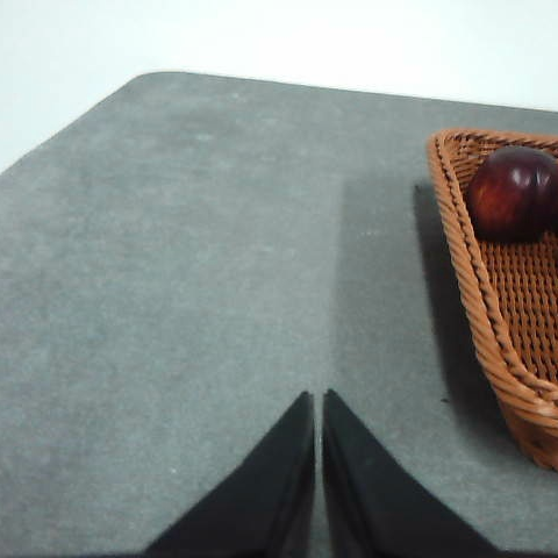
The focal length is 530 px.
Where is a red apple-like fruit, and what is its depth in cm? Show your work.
Pixel: (513, 194)
Opposite edges: (513, 145), (513, 241)
Size in the image = 241 − 145 = 96 px
Physical size ≈ 6.6 cm
Depth = focal length × physical size ÷ size in the image = 530 × 6.6 ÷ 96 = 36.4 cm
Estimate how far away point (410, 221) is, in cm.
42.0
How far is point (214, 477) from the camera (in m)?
0.223
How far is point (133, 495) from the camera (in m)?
0.213
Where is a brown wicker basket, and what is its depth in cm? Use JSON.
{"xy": [523, 295], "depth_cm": 33.1}
